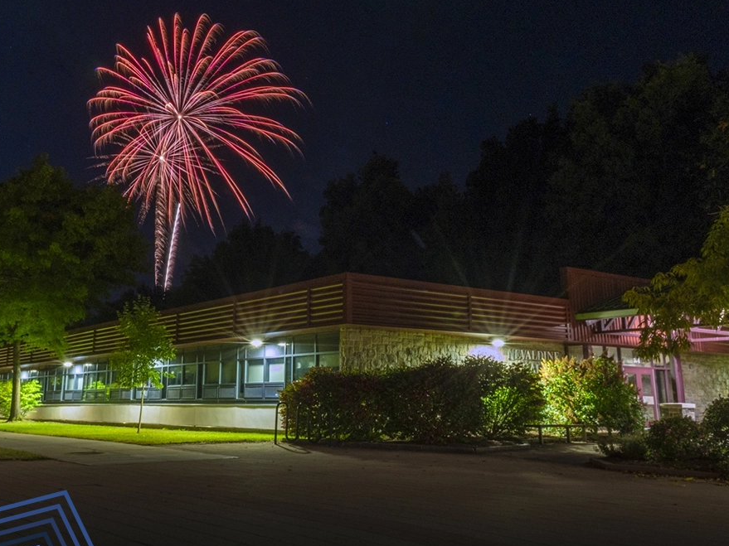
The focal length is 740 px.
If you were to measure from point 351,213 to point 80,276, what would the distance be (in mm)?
26157

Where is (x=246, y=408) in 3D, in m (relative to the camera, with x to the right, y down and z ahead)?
(-3.88, 4.45, 24.30)

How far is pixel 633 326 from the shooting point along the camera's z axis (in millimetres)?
27067

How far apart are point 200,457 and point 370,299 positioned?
8.68 m

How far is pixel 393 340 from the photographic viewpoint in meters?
22.1

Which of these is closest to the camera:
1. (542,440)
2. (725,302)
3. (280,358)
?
(725,302)

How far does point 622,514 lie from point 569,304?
19779mm

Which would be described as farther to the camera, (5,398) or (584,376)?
(5,398)

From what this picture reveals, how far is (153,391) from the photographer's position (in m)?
29.8

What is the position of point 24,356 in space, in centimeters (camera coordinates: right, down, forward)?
(-1869, 460, 4030)

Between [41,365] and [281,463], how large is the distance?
102ft

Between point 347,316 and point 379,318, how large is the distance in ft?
3.92

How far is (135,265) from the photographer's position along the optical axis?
3473 cm

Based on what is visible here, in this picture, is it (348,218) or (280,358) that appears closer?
(280,358)

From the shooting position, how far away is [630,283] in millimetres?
29190

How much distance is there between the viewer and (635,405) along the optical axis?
62.1 ft

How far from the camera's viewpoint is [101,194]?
32.2 meters

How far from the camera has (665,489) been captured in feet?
31.0

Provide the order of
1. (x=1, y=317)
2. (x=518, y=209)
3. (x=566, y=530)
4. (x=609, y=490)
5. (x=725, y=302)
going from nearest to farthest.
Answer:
(x=566, y=530) < (x=609, y=490) < (x=725, y=302) < (x=1, y=317) < (x=518, y=209)

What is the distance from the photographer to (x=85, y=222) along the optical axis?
3135 cm

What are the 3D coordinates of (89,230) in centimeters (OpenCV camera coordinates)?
(-1208, -186, 3212)

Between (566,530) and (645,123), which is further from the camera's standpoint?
(645,123)

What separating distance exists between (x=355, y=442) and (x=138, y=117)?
49.4 ft
